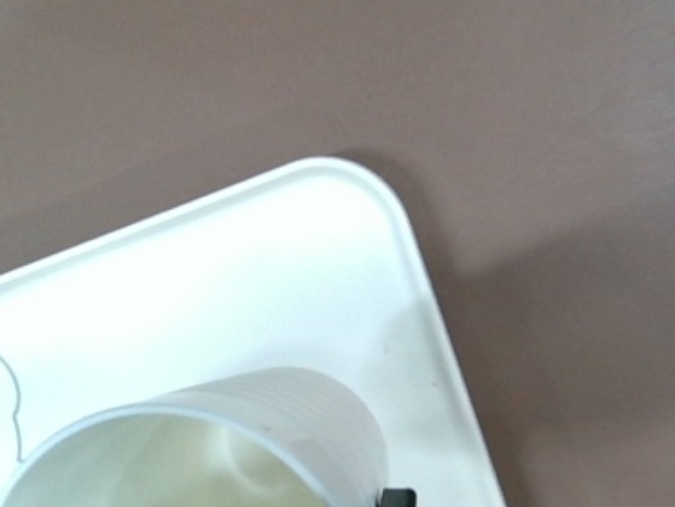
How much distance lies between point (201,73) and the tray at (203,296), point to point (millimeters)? 87
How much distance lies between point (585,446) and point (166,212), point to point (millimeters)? 182
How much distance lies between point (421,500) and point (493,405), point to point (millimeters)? 47
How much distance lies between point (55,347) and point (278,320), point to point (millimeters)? 101
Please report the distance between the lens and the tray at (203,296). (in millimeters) 283
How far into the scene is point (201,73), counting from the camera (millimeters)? 279
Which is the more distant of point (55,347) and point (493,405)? point (55,347)
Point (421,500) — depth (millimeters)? 263
